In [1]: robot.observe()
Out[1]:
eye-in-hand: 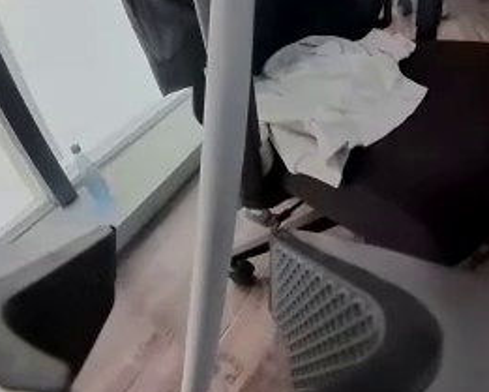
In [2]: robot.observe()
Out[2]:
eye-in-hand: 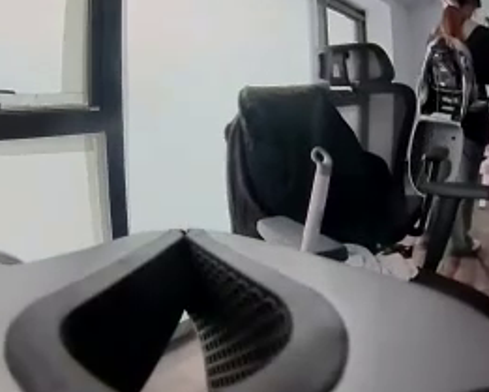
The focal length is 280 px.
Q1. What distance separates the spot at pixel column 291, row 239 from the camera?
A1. 53.8 centimeters

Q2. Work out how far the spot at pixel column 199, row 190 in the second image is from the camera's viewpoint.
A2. 152.9 centimeters

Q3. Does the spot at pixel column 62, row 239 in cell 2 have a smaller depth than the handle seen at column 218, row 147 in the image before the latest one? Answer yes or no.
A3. No

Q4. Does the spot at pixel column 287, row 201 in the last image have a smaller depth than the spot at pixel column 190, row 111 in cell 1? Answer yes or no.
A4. Yes

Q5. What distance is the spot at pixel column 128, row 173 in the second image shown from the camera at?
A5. 118.5 centimeters

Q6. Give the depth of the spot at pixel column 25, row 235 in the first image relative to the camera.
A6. 81.2 centimeters

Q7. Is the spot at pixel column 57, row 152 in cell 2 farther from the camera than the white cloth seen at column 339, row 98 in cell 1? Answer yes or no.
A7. Yes

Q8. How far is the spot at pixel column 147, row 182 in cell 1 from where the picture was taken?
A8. 94.6 centimeters

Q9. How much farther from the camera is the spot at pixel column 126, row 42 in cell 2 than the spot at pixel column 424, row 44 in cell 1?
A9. 45.5 centimeters

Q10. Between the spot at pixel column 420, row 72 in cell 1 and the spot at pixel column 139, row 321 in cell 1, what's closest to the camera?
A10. The spot at pixel column 420, row 72 in cell 1

